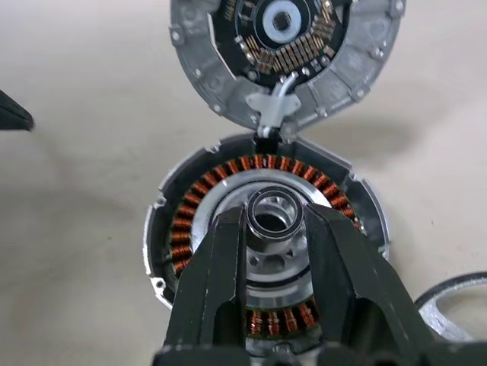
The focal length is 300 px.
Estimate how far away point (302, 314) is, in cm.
10.0
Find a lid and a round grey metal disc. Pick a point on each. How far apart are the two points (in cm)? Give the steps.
Lid: pixel (271, 64), depth ≈ 12.3 cm
Round grey metal disc: pixel (345, 81), depth ≈ 12.2 cm
Offset in the image plane ≈ 3.2 cm
Depth offset = 12.3 − 12.2 = 0.1 cm
Total distance = √(offset in the image plane² + depth offset²) = √(3.2² + 0.1²) = 3.2 cm
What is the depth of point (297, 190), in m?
0.12
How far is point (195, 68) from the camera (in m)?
0.12
